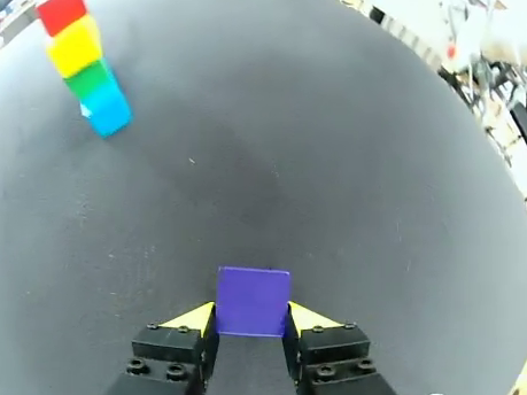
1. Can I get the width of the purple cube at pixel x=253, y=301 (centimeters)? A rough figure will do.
Around 3 cm, I'd say.
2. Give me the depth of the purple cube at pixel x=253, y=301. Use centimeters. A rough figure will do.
9 cm, roughly.
